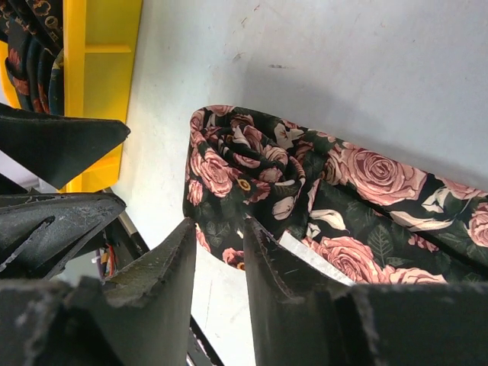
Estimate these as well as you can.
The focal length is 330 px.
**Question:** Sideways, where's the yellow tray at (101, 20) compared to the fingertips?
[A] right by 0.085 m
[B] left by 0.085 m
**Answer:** B

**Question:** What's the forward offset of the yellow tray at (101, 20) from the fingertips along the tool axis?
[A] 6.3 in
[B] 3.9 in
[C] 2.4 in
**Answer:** A

